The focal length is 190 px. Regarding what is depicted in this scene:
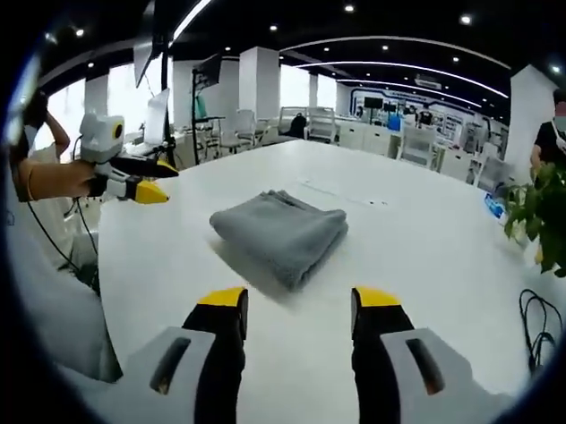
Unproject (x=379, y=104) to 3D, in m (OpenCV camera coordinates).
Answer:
(2.833, -3.208, 4.446)

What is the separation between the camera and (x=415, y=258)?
0.889 feet

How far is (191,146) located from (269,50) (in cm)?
340.5

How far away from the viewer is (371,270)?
261mm

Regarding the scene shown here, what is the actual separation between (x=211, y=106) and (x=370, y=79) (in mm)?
5292

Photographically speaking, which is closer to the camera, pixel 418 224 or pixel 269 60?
pixel 418 224

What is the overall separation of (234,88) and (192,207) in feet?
16.497

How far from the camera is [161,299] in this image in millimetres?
215

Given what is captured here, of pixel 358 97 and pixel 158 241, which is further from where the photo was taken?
pixel 358 97

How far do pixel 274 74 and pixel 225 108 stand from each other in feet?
5.014

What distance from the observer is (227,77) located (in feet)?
12.723

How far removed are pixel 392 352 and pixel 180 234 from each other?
390mm

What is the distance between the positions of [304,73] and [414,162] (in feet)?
16.137

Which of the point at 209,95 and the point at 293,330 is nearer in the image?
the point at 293,330

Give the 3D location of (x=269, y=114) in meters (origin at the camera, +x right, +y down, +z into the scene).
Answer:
(-0.357, -2.337, 4.148)

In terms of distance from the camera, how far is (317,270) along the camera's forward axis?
0.272 m

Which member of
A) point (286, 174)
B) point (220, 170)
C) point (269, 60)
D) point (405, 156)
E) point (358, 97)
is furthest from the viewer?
point (358, 97)

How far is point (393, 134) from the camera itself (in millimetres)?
2148

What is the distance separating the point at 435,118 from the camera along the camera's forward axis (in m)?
3.902

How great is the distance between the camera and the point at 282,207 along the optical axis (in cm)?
35.2

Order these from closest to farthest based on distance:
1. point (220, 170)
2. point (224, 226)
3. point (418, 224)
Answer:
point (224, 226)
point (418, 224)
point (220, 170)

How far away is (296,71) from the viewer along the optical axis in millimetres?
4702

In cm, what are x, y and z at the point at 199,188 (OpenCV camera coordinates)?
(-25.9, -7.1, 54.4)
